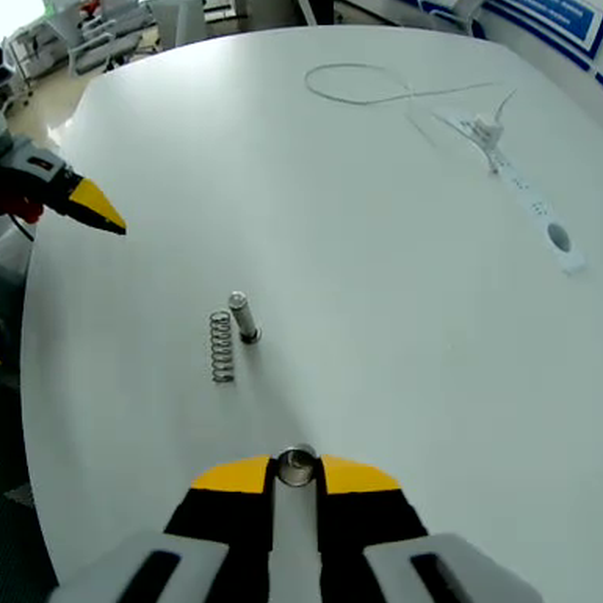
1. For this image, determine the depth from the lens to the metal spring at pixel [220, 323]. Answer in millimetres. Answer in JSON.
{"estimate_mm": 250}
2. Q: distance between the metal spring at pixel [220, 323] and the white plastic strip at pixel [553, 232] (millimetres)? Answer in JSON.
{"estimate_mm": 383}
